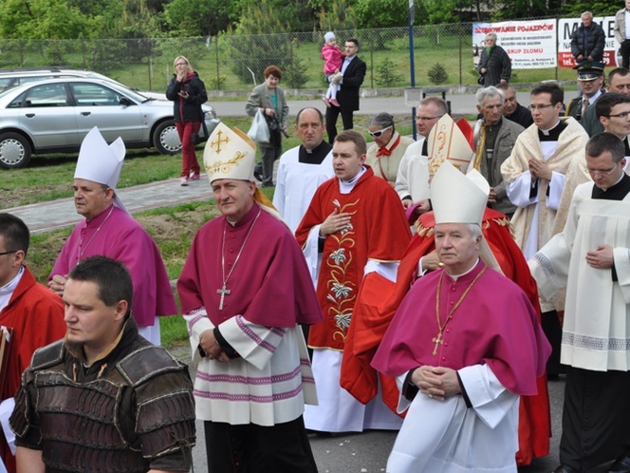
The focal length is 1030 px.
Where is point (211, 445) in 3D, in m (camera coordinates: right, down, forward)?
(-0.58, 1.17, 5.79)

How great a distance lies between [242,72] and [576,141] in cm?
2518

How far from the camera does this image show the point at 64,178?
17.1 metres

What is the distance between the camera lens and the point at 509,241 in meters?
6.05

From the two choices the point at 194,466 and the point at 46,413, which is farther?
the point at 194,466

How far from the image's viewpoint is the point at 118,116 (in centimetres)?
1949

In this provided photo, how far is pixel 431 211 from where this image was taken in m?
7.20

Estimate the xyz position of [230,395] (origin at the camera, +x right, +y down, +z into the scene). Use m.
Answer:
(-0.46, 0.86, 5.59)

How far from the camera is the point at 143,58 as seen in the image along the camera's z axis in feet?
104

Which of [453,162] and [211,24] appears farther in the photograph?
[211,24]

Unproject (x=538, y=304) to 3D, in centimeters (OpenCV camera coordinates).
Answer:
(137, 42, 633)

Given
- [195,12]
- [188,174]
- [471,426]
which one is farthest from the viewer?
[195,12]

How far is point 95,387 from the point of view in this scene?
144 inches

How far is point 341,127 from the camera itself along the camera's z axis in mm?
22848

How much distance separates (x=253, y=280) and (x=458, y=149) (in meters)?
1.91

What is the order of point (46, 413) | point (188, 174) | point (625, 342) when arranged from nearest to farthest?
point (46, 413), point (625, 342), point (188, 174)

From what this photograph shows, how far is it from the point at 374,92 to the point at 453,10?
1062 centimetres

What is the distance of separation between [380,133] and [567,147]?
175cm

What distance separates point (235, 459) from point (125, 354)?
7.09 ft

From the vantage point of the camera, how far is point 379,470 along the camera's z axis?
21.4 feet

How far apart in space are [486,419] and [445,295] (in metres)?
0.62

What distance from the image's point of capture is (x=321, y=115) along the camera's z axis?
8180 mm

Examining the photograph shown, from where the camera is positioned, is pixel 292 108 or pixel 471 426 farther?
pixel 292 108
